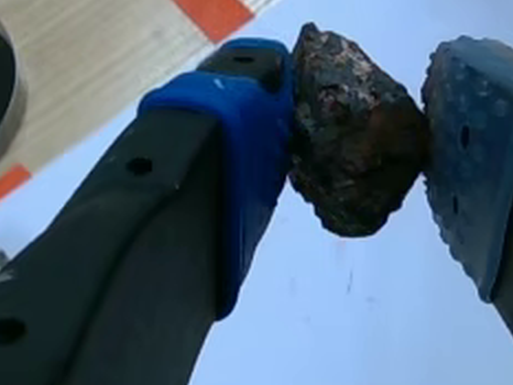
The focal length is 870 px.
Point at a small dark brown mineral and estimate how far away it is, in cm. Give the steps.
Position in the image: (359, 144)
Edges: (358, 236), (362, 49)
Span in pixels = √((362 − 358)² + (236 − 49)²) = 187 px
True span ≈ 3.0 cm
Depth = focal length × true span / span in pixels = 870 × 3.0 / 187 = 14.0 cm
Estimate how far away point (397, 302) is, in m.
0.28
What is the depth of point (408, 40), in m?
0.33
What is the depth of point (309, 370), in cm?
26.7
